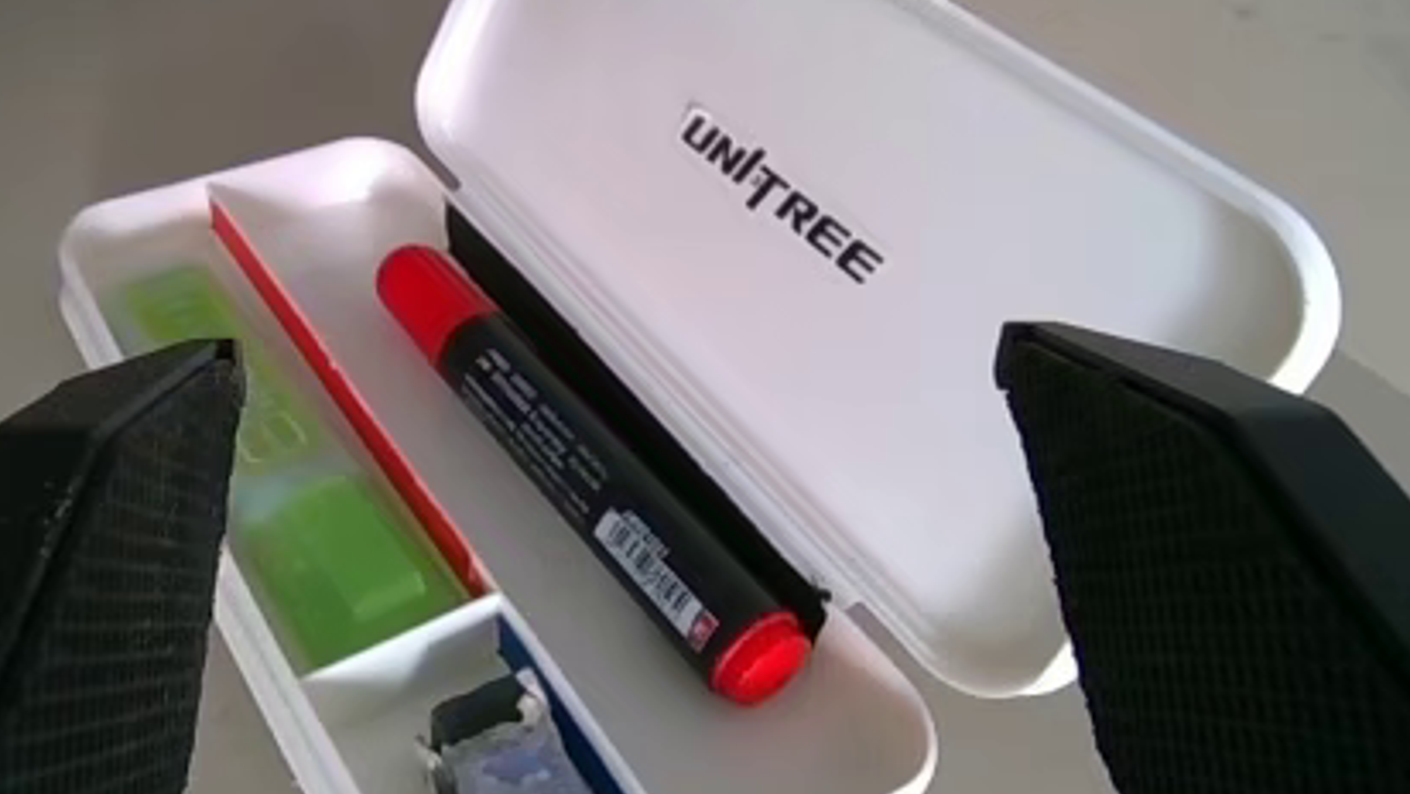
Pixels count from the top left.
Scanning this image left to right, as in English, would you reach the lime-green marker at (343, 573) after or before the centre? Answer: before
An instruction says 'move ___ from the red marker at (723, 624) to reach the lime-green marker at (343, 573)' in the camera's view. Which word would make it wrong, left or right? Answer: right
